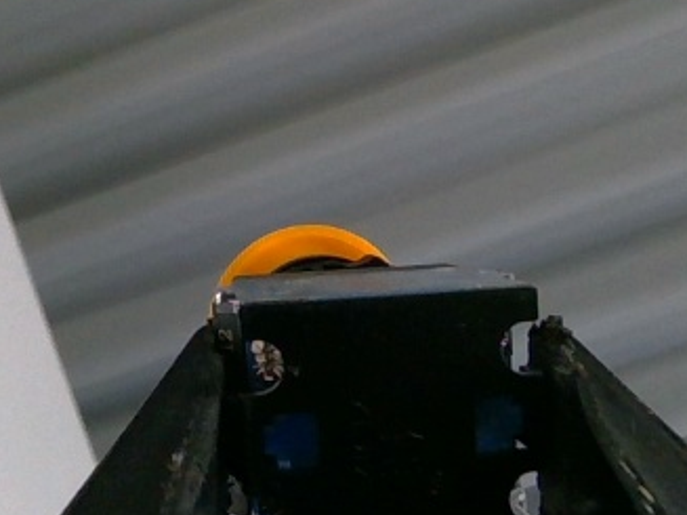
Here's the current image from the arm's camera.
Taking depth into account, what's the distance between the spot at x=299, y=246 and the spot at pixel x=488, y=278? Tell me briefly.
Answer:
47 mm
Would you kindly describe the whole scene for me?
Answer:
A black, box-like object with small holes and faint bluish squares sits between two dark gripper fingers. A rounded orange piece shows behind its top edge. The background is a grey surface with diagonal ridges, and a plain pale area appears at the left.
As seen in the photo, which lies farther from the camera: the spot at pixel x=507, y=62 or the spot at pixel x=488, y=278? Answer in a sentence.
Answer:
The spot at pixel x=507, y=62 is more distant.
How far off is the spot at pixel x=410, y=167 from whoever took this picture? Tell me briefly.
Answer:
About 876 mm.
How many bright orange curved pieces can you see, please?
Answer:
There is one bright orange curved piece in view.
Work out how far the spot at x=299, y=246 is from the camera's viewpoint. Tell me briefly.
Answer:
Depth: 136 mm.
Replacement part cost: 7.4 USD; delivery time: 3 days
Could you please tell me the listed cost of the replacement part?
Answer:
It is 7.4 USD.
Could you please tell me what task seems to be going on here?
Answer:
A gripper seems to be holding a dark, boxy object in front of a ridged grey surface.
